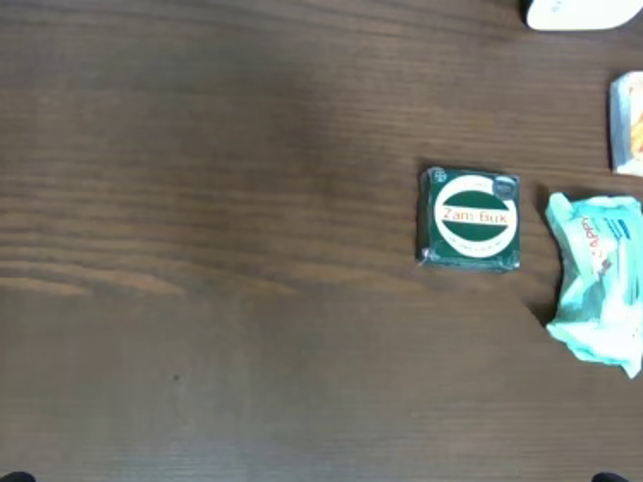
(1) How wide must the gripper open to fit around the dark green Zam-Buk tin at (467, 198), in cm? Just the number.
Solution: 6.4
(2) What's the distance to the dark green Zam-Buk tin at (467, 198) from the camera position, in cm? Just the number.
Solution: 36.4
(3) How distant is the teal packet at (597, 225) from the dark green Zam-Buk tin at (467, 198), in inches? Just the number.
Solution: 3.6
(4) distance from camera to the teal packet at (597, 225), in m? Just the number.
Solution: 0.369
